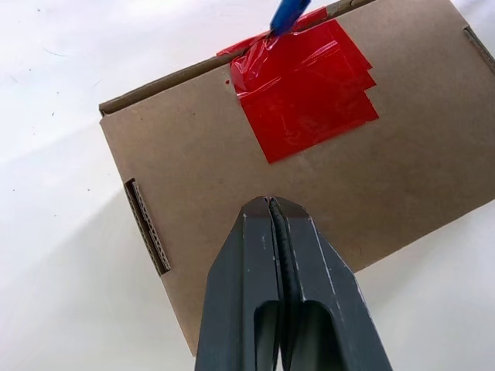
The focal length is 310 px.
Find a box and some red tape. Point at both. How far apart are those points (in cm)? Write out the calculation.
Box: at (384, 183), depth ≈ 10.3 cm
Red tape: at (302, 81), depth ≈ 11.4 cm
Offset in the image plane ≈ 4.6 cm
Depth offset = 11.4 − 10.3 = 1.1 cm
Straight-line distance = √(offset in the image plane² + depth offset²) = √(4.6² + 1.1²) = 4.7 cm
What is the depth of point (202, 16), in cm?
18.4
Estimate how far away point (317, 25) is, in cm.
11.9
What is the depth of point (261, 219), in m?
0.08
